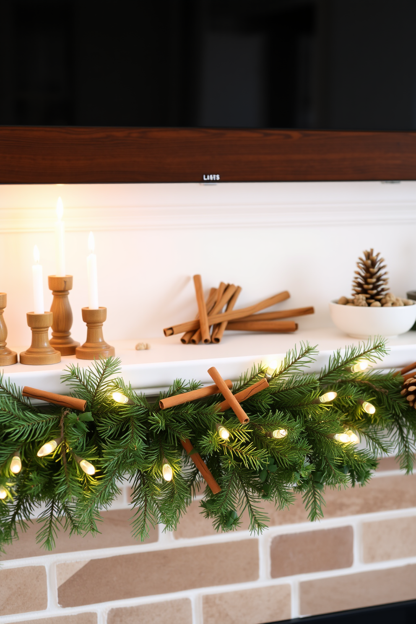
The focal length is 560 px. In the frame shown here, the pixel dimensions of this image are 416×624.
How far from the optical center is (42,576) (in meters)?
1.09

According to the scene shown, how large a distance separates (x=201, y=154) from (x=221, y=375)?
0.41 m

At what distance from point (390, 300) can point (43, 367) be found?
2.05ft

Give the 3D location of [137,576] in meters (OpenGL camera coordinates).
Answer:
(-0.14, -0.53, -1.13)

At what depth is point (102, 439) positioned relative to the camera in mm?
861

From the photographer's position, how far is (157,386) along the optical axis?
2.87 ft

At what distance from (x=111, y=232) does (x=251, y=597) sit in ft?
2.69

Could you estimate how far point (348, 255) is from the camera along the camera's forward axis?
119 cm

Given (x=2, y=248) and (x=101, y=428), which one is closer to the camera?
(x=101, y=428)

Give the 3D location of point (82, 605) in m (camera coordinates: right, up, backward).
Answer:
(-0.25, -0.58, -1.11)

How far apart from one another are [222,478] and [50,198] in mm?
579

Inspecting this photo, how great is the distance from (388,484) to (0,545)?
84cm

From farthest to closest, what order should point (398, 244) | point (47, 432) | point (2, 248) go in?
point (398, 244) → point (2, 248) → point (47, 432)

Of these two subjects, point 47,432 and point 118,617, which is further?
point 118,617

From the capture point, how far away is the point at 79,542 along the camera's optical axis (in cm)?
109

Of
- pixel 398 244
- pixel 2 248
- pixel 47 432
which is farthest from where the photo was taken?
pixel 398 244

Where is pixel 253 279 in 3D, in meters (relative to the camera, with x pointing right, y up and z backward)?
(0.09, 0.07, -1.15)

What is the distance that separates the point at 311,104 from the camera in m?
1.06

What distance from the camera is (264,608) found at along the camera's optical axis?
1209 millimetres

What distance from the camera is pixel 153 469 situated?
2.71 ft

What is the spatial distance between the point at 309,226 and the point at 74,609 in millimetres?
900

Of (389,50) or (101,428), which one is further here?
(389,50)

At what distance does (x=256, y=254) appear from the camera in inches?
45.0
